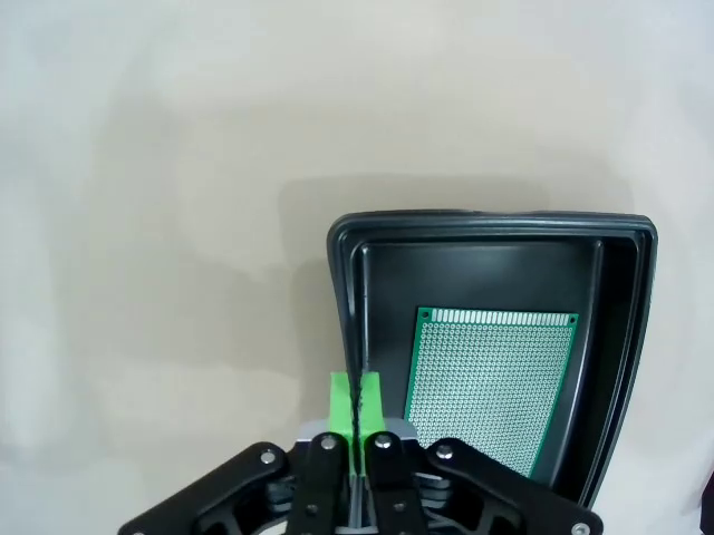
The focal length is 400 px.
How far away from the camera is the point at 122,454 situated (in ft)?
0.599

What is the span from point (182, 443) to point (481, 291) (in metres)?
0.165

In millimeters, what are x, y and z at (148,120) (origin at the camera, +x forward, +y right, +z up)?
(145, -88, 64)

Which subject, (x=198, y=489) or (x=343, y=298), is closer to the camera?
(x=198, y=489)

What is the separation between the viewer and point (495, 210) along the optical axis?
0.163 metres

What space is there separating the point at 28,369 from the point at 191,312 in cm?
11.9

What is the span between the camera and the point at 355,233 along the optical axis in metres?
0.123

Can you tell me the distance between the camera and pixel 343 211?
160 millimetres

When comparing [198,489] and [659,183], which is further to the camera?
[659,183]

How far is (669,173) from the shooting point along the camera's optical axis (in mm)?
163

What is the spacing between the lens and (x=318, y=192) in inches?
6.20

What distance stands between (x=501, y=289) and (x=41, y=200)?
0.218 meters

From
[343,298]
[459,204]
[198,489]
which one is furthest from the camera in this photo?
[459,204]

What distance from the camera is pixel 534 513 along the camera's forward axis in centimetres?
7.4

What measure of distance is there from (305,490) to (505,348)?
121mm

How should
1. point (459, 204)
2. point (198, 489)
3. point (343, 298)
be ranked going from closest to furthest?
point (198, 489)
point (343, 298)
point (459, 204)

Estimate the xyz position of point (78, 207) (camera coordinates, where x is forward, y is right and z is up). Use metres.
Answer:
(0.151, -0.127, 0.030)

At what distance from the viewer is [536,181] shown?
161 millimetres

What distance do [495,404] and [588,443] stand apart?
0.196 ft

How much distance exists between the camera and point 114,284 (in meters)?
0.161

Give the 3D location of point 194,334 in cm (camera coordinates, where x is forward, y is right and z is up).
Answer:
(16.8, -7.2, -2.8)

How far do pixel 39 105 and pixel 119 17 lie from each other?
0.189ft

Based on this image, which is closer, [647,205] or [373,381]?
[373,381]
